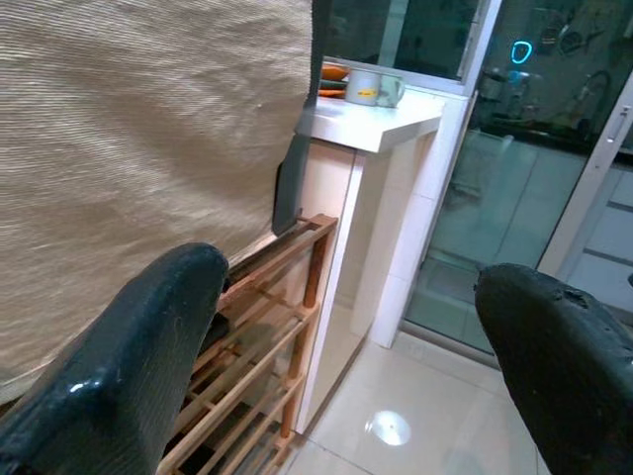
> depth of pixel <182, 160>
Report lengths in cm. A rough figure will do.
31 cm
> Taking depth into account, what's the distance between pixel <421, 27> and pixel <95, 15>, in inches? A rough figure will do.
39 in
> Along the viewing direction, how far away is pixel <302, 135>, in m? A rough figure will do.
0.49 m
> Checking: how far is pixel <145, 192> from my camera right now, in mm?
290 mm
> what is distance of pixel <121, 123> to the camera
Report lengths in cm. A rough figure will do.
26 cm
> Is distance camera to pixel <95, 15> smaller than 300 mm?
yes
